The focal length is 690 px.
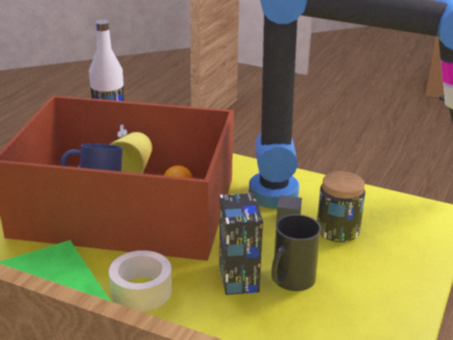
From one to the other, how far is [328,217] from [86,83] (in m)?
2.69

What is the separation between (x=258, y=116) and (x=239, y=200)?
2.28m

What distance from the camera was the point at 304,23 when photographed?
12.377 feet

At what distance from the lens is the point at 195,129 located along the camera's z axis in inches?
58.20

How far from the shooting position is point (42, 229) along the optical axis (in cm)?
130.2

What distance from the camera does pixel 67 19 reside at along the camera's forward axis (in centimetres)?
391.4

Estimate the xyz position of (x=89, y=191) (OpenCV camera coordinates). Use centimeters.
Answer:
(-24.7, 3.9, 124.2)

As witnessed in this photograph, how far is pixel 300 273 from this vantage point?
1.19 meters

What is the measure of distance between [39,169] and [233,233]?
1.243 ft

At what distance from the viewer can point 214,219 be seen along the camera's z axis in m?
1.31

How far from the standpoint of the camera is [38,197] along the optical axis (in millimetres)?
1268

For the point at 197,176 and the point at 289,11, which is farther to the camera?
the point at 197,176

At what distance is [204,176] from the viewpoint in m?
1.53

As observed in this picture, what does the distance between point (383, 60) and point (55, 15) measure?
6.351 ft

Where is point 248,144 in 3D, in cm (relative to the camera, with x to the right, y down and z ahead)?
(10.0, -11.9, 317.5)

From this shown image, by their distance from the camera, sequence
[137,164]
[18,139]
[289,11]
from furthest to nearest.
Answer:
[137,164] → [18,139] → [289,11]

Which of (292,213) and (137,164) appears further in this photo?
(137,164)
